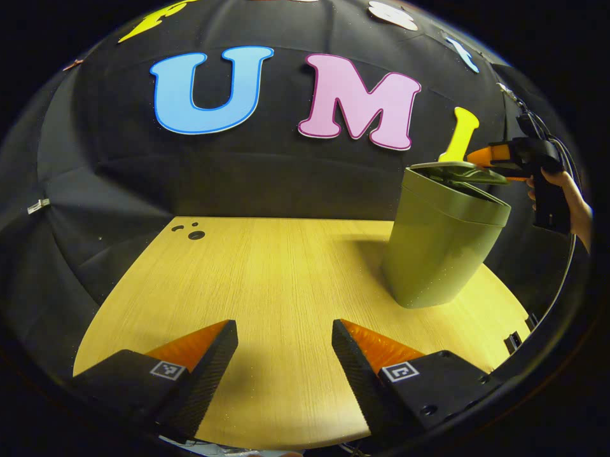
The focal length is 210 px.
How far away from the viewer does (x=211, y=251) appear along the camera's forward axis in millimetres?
511

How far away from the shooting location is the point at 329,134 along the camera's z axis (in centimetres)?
50.4

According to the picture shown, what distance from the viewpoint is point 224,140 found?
18.82 inches

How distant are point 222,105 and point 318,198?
0.432 meters

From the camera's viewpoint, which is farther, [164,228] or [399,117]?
[164,228]

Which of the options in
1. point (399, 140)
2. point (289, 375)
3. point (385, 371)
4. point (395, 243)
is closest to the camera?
point (385, 371)

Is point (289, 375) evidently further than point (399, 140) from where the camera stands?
No

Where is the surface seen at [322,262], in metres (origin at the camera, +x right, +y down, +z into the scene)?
(0.047, 0.100, 0.517)

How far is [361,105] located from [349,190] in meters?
0.308

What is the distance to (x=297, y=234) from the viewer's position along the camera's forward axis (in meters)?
0.643

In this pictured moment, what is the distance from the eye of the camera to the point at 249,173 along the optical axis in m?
0.561

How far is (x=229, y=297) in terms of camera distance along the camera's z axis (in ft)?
1.222

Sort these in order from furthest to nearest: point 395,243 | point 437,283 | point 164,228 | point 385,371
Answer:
point 164,228 > point 395,243 > point 437,283 > point 385,371

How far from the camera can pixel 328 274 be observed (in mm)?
477

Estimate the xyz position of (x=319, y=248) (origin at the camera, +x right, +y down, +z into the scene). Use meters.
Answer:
(0.042, 0.064, 0.579)

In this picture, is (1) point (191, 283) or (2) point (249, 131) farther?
(2) point (249, 131)

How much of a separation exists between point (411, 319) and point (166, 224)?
2.727 ft

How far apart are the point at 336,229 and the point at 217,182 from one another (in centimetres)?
42.4

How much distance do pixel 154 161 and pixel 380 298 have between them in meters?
0.751

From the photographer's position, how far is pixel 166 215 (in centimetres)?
62.5

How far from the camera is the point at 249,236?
60.0 centimetres

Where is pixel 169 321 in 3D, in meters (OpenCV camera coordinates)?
(-0.247, 0.198, 0.279)

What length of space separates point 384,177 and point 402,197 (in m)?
0.223
